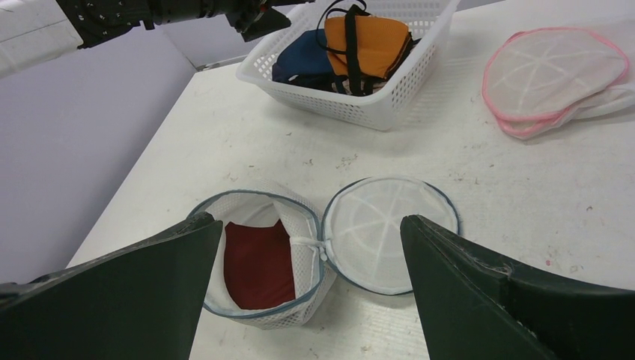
Query: Measure the gap from the fingertips to the red bra at (x=257, y=264).
Result: Roughly 0.275 meters
